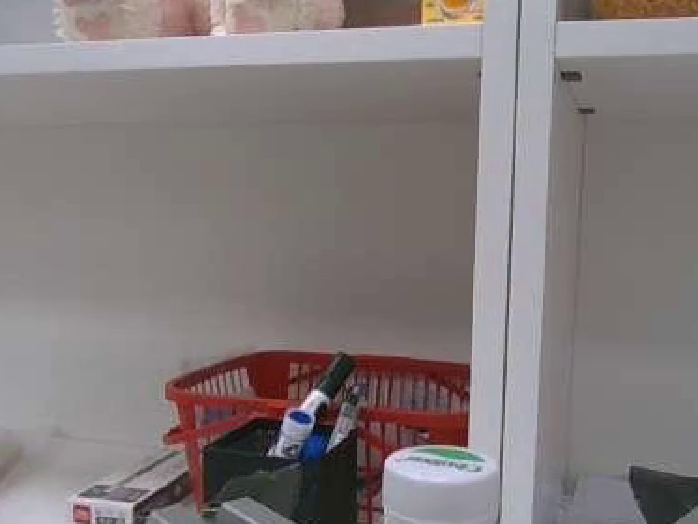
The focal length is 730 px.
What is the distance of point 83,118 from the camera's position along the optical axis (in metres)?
0.72

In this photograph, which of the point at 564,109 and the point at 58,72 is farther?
the point at 58,72

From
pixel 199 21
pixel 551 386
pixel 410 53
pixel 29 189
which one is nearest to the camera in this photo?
pixel 410 53

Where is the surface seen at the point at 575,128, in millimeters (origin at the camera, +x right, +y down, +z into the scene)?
(158, -94, 505)

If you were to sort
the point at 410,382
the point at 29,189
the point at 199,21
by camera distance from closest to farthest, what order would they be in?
the point at 199,21 → the point at 410,382 → the point at 29,189

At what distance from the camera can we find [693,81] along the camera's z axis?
41.3 centimetres

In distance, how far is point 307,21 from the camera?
45.8 cm

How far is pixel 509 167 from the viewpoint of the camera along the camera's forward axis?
385 mm

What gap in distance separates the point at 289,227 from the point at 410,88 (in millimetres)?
241

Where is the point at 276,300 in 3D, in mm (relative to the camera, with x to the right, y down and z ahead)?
(-68, 37, 706)

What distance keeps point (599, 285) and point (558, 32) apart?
0.29 metres

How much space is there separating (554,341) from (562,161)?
11.4cm

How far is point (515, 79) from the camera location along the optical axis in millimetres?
381

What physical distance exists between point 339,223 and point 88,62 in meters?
0.27

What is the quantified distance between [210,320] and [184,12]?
12.03 inches

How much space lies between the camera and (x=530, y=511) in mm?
387

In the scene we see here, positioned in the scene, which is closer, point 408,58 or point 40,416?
point 408,58

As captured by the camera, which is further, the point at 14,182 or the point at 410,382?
the point at 14,182

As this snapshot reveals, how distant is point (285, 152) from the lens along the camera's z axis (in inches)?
27.31

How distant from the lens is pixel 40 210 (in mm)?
798

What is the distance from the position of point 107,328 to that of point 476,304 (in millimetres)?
498

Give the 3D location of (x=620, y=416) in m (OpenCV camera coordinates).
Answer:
(0.234, 0.133, 0.604)

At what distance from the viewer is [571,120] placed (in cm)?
48.6
